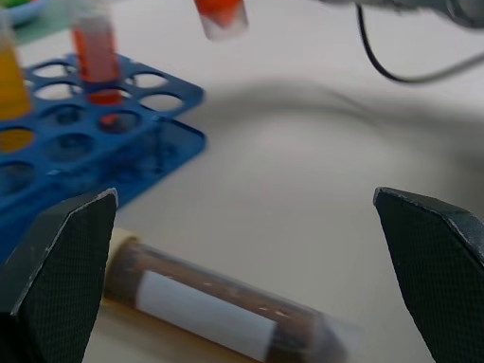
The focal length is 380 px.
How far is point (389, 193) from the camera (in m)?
0.096
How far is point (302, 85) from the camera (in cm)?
36.1
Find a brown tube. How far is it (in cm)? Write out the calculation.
Pixel: (297, 337)
Edges: (212, 340), (236, 280)
Span in the image = √((236 − 212)² + (340 − 280)²) = 65 px
Actual span ≈ 2.6 cm
Distance = focal length × actual span / span in the image = 380 × 2.6 / 65 = 15.2 cm
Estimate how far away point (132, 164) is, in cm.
25.3
